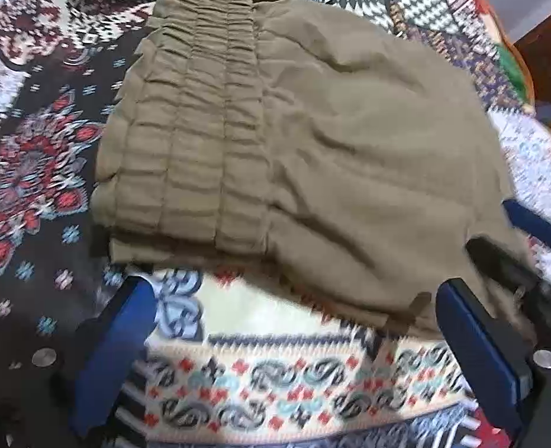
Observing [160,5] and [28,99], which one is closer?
[160,5]

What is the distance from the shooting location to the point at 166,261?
11.4cm

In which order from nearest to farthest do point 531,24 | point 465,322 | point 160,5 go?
point 465,322, point 160,5, point 531,24

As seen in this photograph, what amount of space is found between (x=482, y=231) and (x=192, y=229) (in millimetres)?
161

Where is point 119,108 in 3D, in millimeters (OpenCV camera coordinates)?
(-47, -34, 98)

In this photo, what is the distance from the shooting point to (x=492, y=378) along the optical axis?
0.071 metres

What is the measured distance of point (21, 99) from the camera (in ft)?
0.622

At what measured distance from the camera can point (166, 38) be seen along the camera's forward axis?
0.125 metres

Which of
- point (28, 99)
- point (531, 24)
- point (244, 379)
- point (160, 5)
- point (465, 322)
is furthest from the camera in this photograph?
point (531, 24)

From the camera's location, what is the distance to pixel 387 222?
13.8 centimetres

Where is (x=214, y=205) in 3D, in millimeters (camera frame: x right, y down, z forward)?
(-18, -5, 108)

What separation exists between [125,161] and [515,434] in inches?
4.74

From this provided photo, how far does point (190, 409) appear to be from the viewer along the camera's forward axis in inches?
4.03

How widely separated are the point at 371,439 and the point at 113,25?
308 mm

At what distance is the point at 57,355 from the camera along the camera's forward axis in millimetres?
72

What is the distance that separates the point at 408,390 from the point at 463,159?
0.129m

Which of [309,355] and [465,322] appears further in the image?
[309,355]

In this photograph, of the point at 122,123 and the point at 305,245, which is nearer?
the point at 122,123

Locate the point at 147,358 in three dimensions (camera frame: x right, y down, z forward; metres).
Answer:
(-0.041, 0.043, 0.105)

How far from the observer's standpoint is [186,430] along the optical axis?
99mm

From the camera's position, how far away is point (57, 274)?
0.360 feet

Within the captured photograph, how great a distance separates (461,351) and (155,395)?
91 mm

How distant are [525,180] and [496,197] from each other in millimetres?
216
